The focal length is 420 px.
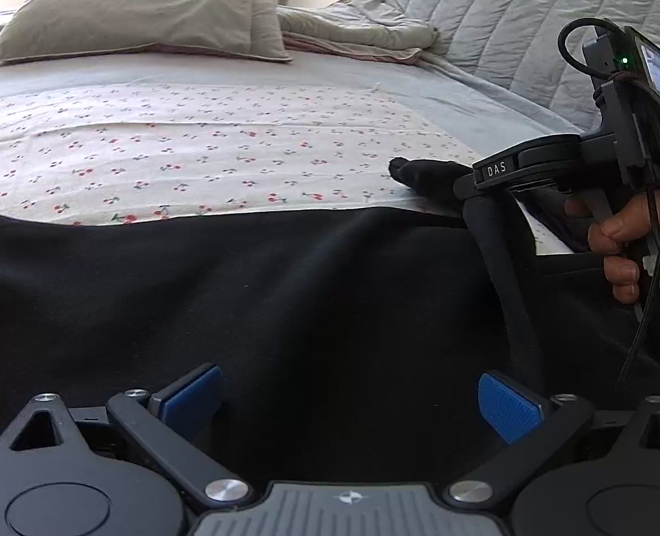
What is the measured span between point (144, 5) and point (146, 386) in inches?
33.10

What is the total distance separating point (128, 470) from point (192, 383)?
58 mm

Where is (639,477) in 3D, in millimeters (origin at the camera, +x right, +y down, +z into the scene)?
(54, 37, 51)

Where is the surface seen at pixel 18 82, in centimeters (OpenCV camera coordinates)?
(-49.9, -29.6, 47.2)

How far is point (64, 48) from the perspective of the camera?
24.23 inches

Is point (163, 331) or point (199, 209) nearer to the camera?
point (163, 331)

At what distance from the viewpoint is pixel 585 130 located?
34.83 inches

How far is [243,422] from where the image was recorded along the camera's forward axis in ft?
0.525

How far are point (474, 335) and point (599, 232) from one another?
107mm

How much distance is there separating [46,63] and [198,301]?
743mm

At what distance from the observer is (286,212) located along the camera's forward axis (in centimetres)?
29.4

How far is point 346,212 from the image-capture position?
31.1 cm

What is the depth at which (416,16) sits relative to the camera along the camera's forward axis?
1.276 m

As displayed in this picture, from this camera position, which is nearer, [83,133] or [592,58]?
[592,58]

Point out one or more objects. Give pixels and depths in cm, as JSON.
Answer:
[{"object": "cherry-print cloth", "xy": [152, 162], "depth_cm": 33.6}]

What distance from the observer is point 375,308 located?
23.4cm

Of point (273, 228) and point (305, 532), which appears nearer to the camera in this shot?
point (305, 532)

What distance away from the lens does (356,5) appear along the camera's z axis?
54.36 inches
